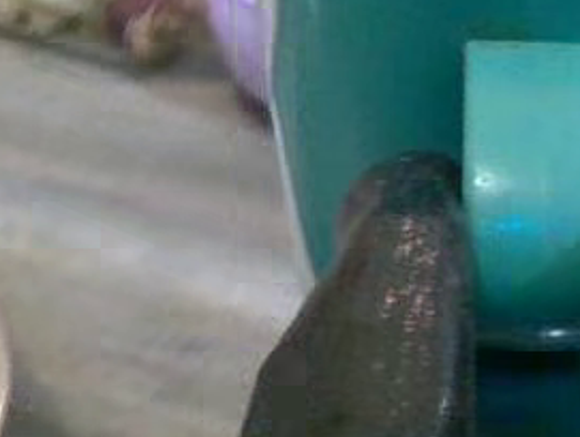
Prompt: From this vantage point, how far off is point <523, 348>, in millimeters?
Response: I'd estimate 81 mm.

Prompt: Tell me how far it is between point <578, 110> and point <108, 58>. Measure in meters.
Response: Approximately 0.364 m.

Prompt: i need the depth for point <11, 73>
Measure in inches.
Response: Maybe 15.6 in.

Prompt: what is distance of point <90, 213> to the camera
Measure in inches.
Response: The camera is 12.3 in from point <90, 213>.

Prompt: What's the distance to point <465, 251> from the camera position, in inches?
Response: 2.9 in.

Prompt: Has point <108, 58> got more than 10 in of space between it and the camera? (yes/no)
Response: yes

